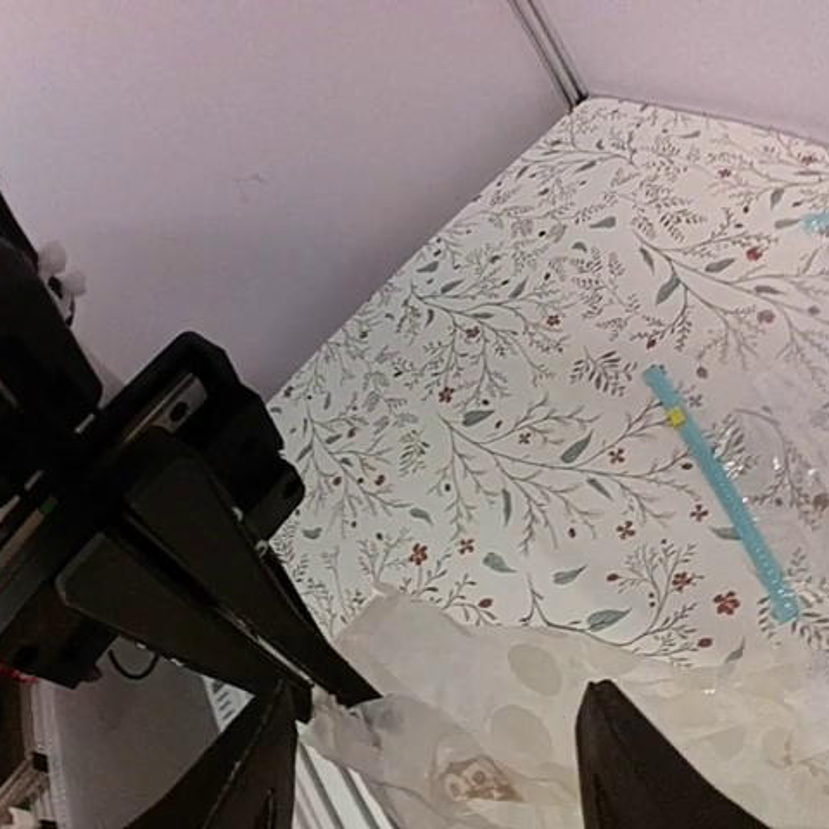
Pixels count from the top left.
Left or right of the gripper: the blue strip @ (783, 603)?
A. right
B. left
A
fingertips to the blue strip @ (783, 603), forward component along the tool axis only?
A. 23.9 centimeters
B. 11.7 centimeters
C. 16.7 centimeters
C
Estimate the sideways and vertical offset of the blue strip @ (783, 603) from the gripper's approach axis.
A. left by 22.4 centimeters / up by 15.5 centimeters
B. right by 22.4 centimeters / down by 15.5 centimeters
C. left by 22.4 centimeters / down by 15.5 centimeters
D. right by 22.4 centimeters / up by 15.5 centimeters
B
